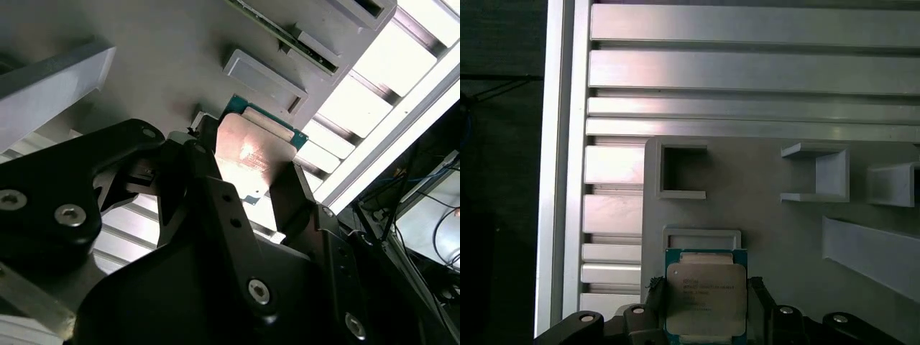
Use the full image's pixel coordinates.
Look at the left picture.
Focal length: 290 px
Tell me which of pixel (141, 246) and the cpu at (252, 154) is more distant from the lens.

pixel (141, 246)

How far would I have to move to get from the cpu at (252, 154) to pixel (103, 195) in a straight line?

roughly 7.5 centimetres

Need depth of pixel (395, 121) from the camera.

roughly 21.9 centimetres

